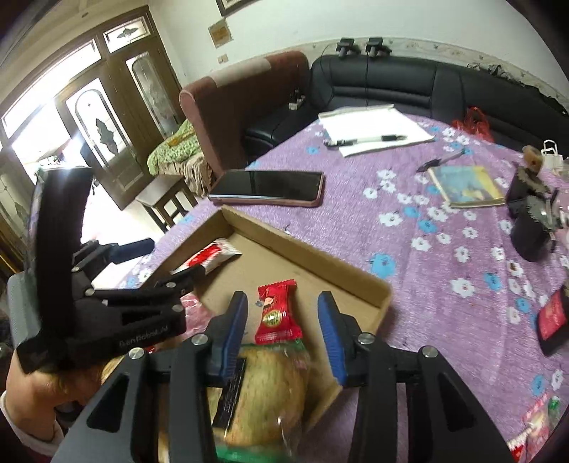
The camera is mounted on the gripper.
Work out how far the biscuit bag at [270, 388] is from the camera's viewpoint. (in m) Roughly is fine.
0.11 metres.
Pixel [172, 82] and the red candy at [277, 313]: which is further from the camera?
Pixel [172, 82].
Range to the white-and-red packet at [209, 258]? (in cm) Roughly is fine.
23 centimetres.
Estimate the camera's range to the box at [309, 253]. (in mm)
182 millimetres.
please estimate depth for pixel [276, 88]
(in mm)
1190 millimetres.
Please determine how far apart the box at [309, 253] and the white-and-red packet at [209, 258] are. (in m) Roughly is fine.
0.11 metres.
